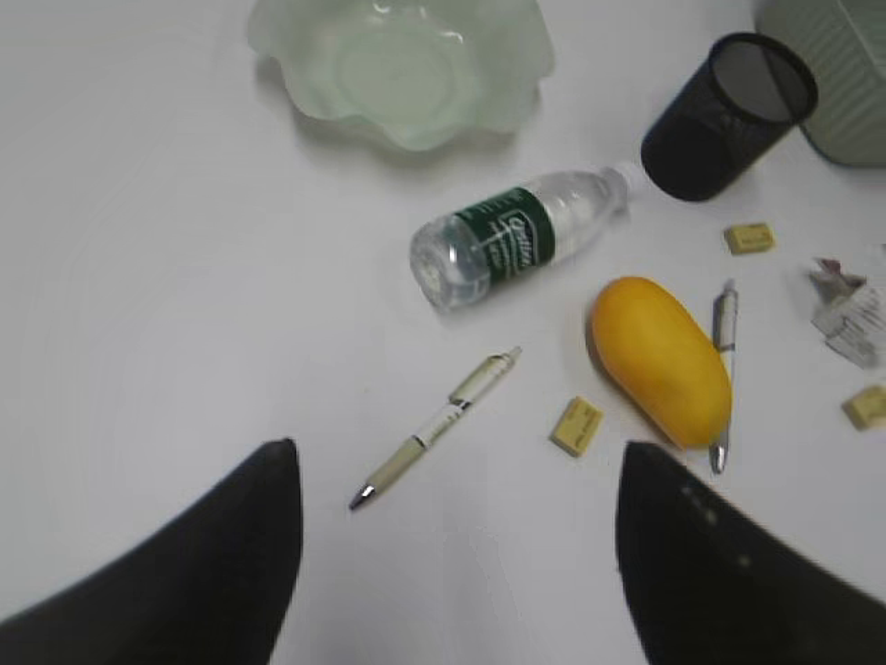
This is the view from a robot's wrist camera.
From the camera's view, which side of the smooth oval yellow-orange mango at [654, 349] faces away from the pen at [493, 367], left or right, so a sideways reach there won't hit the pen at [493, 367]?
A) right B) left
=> A) right
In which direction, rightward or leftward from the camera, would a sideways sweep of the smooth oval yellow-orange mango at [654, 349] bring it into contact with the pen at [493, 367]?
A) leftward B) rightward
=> A) leftward
